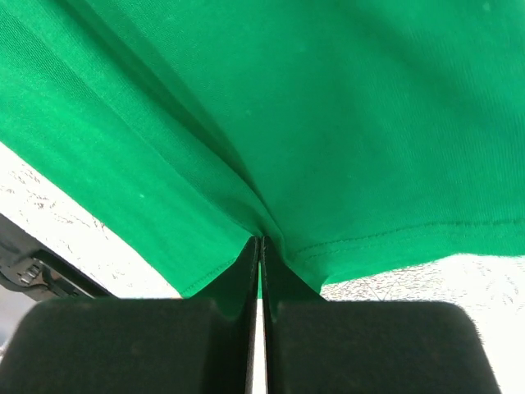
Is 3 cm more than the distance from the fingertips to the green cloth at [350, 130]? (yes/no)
No

